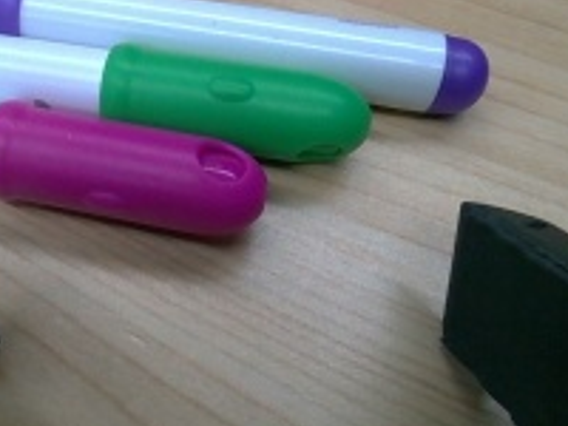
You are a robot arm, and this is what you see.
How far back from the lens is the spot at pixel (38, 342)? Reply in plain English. Its depth is about 0.099 metres.
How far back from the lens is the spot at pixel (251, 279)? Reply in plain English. Its depth is about 0.111 metres.
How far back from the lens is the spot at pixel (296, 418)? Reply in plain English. Its depth is about 0.102 metres.
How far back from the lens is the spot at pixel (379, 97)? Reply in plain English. Its depth is about 0.125 metres.
